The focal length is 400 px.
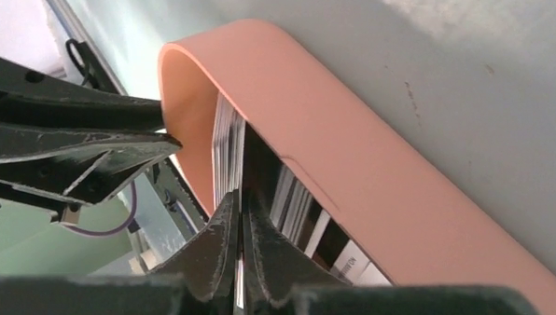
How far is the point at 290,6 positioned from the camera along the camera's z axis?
154 millimetres

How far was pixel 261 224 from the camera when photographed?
0.11 meters

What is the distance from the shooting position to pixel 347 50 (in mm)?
141

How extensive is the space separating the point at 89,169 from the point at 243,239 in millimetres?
147

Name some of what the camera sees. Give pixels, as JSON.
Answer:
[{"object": "credit card", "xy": [235, 160]}]

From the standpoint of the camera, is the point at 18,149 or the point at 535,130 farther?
the point at 18,149

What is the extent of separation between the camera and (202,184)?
215 millimetres

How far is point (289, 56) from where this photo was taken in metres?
0.15

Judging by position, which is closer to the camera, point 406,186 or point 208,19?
point 406,186

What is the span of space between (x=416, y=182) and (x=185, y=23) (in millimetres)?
171

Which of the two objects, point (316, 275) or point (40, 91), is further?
point (40, 91)

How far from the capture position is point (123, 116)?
0.21 m

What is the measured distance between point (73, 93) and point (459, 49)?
0.18m

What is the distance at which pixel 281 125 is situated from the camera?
12.7cm

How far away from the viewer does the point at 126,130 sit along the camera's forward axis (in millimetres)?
194

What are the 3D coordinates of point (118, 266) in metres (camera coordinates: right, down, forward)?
(-0.872, 0.592, 2.123)

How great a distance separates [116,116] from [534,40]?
0.18 m

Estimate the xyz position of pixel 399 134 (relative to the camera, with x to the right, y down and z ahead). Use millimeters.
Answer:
(41, -8, 139)
